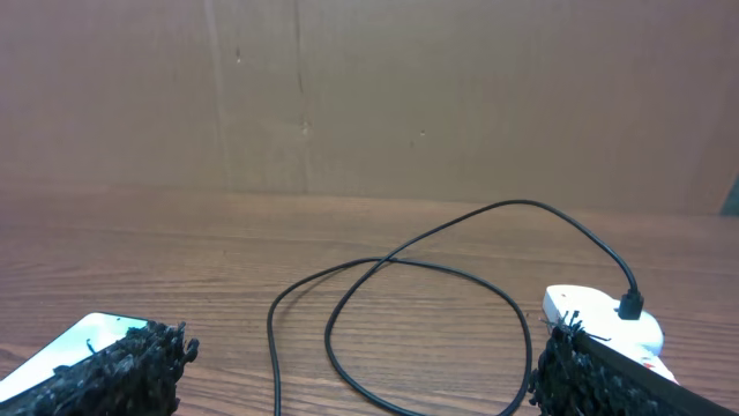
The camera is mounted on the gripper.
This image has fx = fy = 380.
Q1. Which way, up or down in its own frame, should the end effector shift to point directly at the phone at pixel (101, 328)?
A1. Down

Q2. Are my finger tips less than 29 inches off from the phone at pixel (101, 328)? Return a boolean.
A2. True

